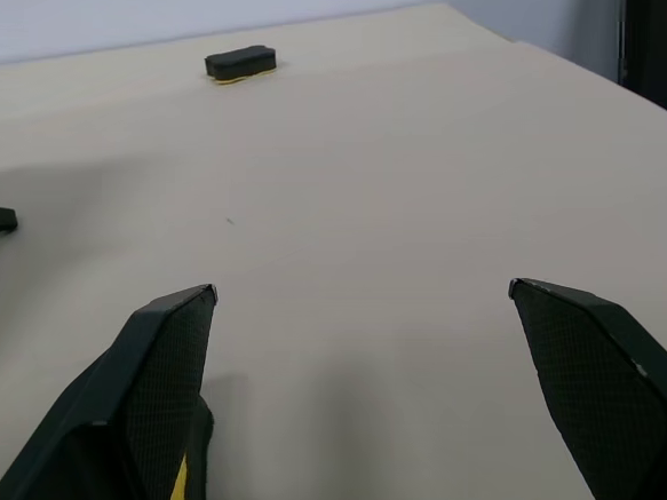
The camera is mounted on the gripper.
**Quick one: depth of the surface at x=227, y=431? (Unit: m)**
0.158

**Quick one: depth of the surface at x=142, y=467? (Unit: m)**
0.062

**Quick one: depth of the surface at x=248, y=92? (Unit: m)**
0.434

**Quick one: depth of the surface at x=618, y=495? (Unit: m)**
0.069

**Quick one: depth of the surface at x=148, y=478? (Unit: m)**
0.064

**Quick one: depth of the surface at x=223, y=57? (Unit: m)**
0.453

